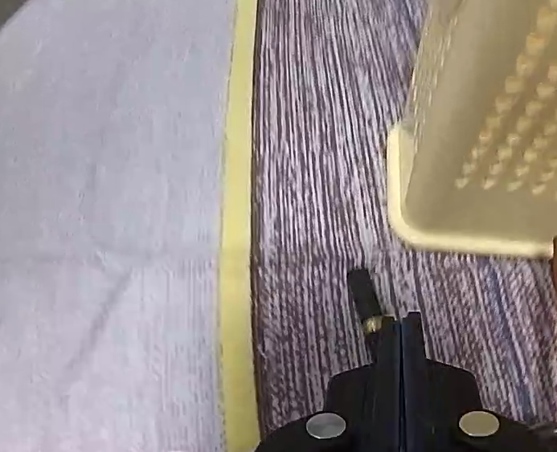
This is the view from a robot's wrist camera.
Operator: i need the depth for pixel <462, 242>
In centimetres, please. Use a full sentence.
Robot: The range from the camera to pixel <462, 242> is 16.8 centimeters.
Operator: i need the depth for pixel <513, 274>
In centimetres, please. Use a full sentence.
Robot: The range from the camera to pixel <513, 274> is 16.5 centimeters.
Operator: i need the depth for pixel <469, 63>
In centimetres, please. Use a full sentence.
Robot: The range from the camera to pixel <469, 63> is 10.6 centimeters.
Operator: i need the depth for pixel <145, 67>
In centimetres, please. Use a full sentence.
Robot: The range from the camera to pixel <145, 67> is 22.3 centimeters.
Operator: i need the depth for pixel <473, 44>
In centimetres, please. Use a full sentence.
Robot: The range from the camera to pixel <473, 44> is 10.2 centimeters.
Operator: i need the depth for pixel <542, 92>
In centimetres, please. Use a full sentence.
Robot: The range from the camera to pixel <542, 92> is 10.5 centimeters.
